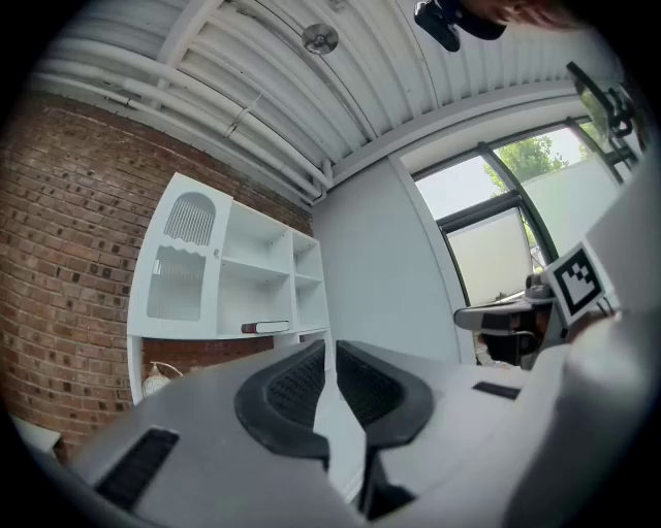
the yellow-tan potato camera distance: No yellow-tan potato visible.
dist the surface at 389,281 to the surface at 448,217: 84.9 centimeters.
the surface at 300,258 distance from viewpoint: 130.2 centimeters.
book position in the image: 266,327
